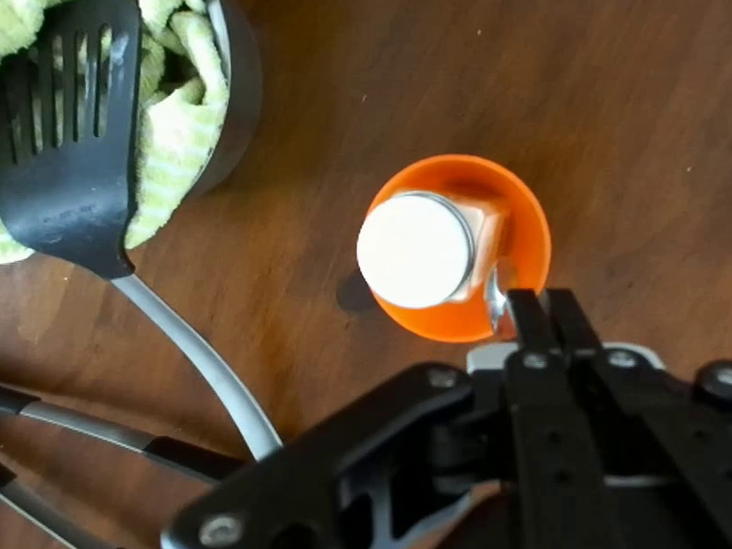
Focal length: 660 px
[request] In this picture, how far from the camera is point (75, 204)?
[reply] 27.4 centimetres.
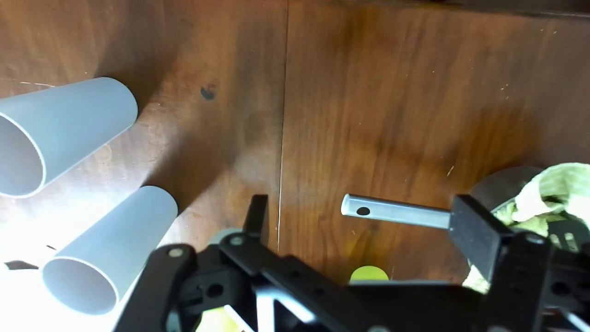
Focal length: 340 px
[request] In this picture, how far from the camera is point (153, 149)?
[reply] 47.1 centimetres.
